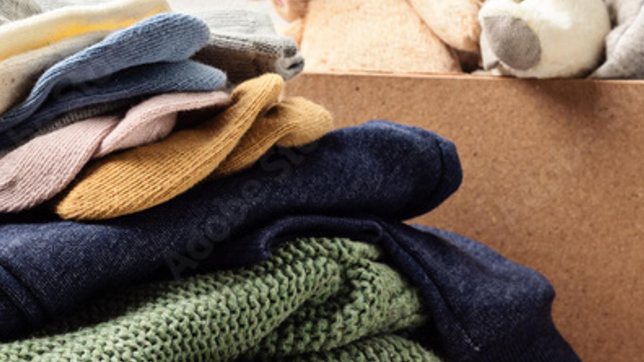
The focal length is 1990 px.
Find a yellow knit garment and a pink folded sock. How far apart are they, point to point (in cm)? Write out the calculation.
Yellow knit garment: pixel (194, 152), depth ≈ 66.5 cm
Pink folded sock: pixel (79, 148), depth ≈ 65.3 cm
Offset across the image ≈ 3.7 cm
Depth offset = 66.5 − 65.3 = 1.2 cm
Straight-line distance = √(offset across the image² + depth offset²) = √(3.7² + 1.2²) = 3.9 cm
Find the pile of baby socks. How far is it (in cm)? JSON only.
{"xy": [80, 100], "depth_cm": 66.3}
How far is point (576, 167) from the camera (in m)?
0.83
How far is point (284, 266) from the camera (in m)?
0.67
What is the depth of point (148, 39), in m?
0.67
